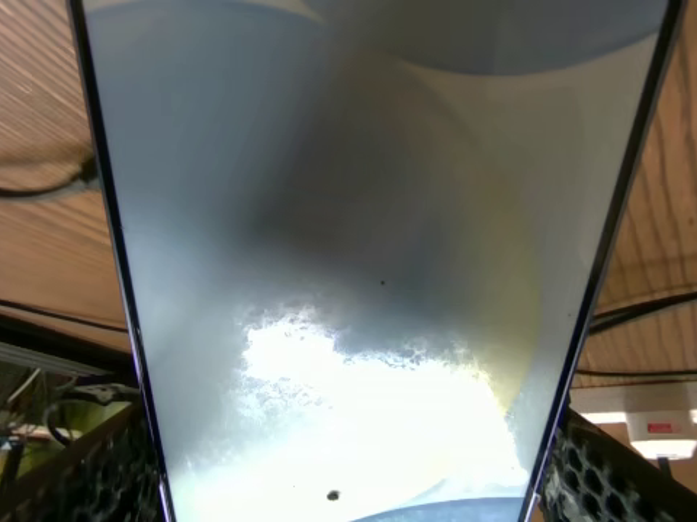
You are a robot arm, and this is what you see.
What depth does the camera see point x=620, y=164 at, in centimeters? 6.2 centimeters
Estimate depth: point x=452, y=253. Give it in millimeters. 67 millimeters
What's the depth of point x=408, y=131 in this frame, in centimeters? 6.1 centimeters
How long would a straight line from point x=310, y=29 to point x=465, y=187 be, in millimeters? 28 millimeters
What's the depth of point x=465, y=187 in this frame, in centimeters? 6.4 centimeters
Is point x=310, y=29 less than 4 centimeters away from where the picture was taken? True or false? false
